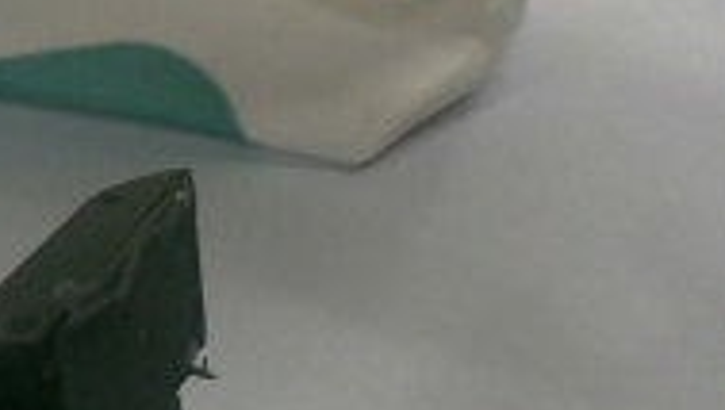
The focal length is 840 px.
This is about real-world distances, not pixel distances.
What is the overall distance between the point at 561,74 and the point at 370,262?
66 mm

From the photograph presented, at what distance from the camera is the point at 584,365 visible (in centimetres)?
14.8

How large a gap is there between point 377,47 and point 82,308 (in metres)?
0.11

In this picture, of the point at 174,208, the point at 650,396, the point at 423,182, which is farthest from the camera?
the point at 423,182

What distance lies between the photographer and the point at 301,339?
15.7cm

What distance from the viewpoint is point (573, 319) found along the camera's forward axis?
0.15 metres

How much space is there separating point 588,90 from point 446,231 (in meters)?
0.05

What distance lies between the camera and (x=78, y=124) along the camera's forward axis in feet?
0.63

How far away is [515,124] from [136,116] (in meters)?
0.08

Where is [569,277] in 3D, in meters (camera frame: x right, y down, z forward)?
(0.040, 0.014, 0.159)

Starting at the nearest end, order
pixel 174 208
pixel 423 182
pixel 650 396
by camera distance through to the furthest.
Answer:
pixel 174 208
pixel 650 396
pixel 423 182

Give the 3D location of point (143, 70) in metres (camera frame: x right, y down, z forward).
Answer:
(-0.046, -0.029, 0.179)

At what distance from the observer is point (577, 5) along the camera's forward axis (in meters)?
0.20

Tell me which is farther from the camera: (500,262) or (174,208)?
(500,262)

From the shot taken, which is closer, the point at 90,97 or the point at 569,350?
the point at 569,350

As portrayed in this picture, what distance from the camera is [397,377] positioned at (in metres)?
0.15

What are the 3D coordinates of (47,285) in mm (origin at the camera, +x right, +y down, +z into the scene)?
(-28, 7, 76)

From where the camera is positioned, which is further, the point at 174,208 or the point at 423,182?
the point at 423,182

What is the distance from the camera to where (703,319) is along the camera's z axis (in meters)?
0.15

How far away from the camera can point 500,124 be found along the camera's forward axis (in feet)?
0.60

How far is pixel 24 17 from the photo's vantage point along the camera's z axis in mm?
182

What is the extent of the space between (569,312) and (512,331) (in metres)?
0.01

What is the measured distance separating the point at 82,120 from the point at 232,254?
5.3 centimetres
